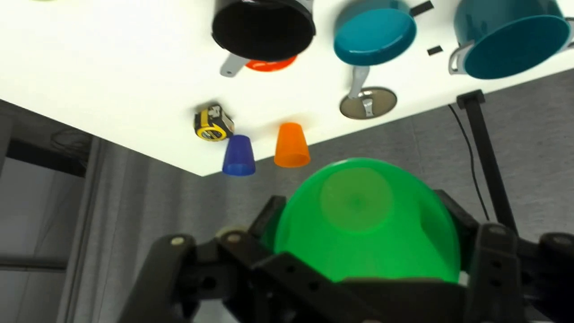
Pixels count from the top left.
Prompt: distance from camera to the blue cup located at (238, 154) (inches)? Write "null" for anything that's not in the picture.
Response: 28.9 in

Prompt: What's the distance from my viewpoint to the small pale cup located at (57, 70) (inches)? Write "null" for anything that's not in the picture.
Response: null

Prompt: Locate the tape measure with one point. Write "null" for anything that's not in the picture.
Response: (214, 123)

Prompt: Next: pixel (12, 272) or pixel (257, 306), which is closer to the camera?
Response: pixel (257, 306)

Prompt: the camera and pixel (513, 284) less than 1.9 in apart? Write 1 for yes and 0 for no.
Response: 0

